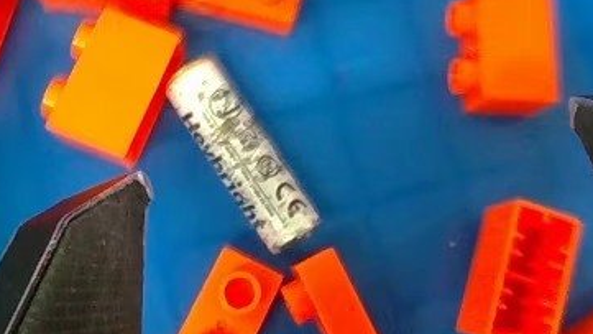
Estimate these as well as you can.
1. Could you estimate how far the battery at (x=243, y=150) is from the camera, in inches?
5.6 in
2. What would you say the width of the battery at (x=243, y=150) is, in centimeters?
1.3 cm
